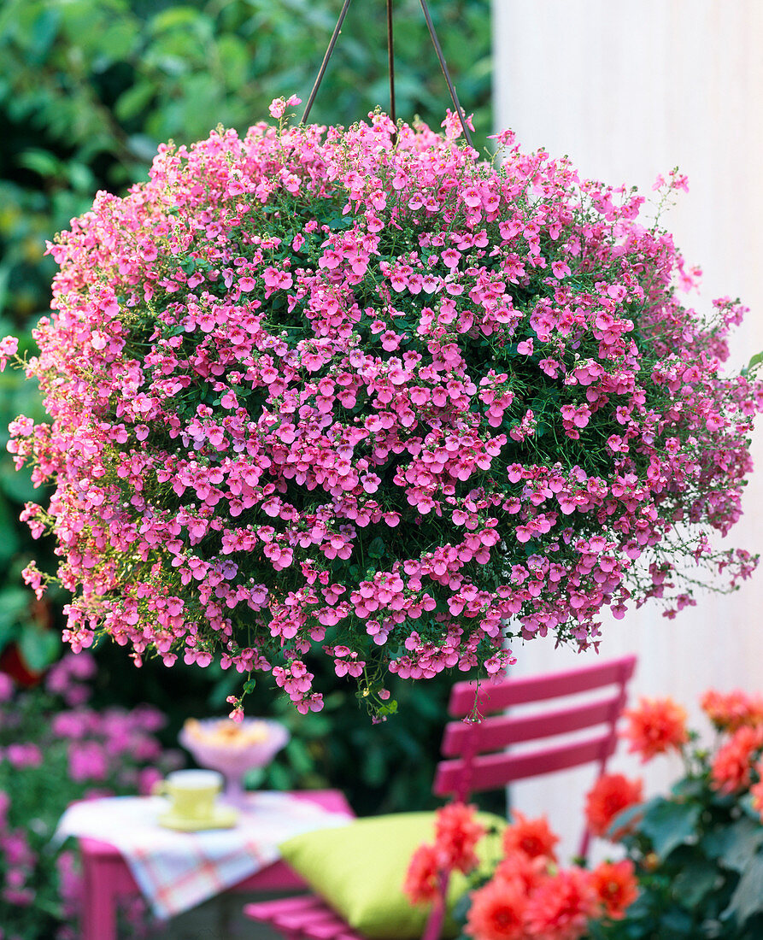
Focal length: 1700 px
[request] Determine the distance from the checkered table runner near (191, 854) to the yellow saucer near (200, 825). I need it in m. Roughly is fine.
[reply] 0.10 m
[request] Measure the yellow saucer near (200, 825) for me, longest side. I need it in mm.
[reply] 138 mm
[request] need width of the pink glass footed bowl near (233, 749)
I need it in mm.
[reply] 185 mm
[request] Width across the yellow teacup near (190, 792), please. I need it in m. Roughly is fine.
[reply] 0.11 m
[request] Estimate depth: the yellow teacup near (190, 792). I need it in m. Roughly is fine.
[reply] 2.96 m
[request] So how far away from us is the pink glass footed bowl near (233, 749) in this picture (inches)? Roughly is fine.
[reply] 122 in
